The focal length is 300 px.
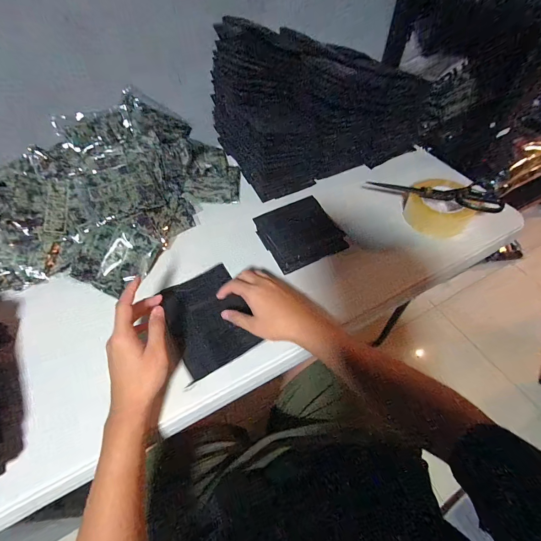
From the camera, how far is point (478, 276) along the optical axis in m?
1.32

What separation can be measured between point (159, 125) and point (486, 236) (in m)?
0.75

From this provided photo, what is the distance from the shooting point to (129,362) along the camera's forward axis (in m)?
0.36

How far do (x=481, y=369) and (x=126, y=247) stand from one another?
1382mm

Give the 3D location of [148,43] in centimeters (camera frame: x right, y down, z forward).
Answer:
(-25.4, -47.1, 61.2)

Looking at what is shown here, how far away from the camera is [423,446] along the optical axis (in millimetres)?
403

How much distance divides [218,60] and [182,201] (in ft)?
1.02

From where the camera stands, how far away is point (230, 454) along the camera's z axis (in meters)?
0.52

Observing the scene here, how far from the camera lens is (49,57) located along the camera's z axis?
538mm

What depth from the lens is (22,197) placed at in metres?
0.54

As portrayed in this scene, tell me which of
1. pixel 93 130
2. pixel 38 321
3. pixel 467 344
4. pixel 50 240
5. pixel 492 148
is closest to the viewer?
pixel 38 321

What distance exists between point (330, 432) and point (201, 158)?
0.65 m

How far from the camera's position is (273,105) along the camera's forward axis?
2.057 ft

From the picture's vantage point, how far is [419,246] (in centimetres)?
60.9

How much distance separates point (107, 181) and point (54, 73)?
8.36 inches

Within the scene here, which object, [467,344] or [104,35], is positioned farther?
[467,344]

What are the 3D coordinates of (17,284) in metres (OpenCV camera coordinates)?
(-0.452, 0.025, 0.526)

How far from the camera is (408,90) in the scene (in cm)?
67.4

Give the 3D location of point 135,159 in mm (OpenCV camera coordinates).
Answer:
(-287, -237, 628)

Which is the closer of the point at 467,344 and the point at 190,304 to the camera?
the point at 190,304

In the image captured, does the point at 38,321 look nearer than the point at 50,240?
Yes

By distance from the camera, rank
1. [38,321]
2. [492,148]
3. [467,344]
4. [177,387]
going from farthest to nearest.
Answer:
[467,344], [492,148], [38,321], [177,387]

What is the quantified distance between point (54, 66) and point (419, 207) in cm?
74.6
